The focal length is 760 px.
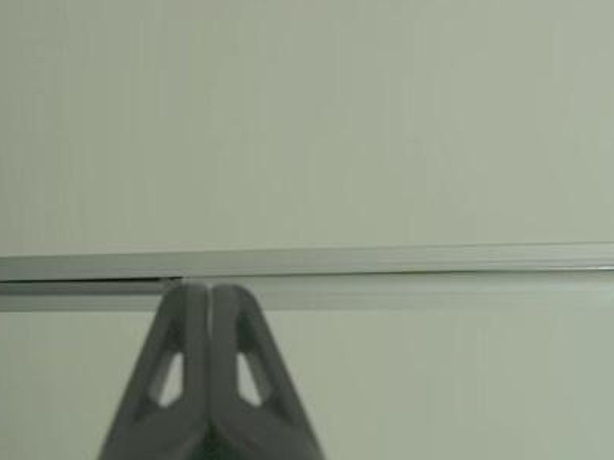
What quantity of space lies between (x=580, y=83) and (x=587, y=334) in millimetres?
242

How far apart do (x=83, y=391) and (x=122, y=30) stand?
36.3 centimetres

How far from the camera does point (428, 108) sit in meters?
0.69

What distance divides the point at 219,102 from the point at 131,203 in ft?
0.42

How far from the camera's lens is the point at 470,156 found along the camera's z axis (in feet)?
2.33

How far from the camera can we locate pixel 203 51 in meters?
0.65

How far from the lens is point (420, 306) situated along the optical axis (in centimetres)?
73.3

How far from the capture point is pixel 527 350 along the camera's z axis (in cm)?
76.3

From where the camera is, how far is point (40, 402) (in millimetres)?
752

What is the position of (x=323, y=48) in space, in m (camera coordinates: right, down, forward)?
(0.014, -0.157, 0.660)

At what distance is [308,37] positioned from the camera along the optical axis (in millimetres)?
655

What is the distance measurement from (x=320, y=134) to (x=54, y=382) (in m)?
0.37

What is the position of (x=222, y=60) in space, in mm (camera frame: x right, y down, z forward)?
(-74, -147, 656)

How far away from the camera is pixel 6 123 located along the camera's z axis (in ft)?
2.16

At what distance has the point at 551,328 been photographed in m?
0.76

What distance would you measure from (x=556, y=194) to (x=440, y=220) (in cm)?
10.9

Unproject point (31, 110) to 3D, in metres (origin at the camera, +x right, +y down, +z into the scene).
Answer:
(-0.246, -0.108, 0.656)
